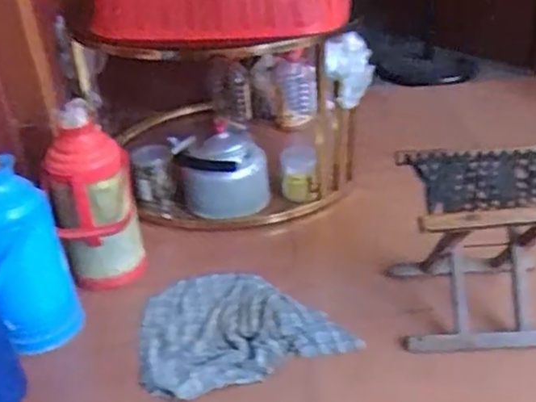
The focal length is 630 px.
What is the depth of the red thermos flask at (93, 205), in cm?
129.9
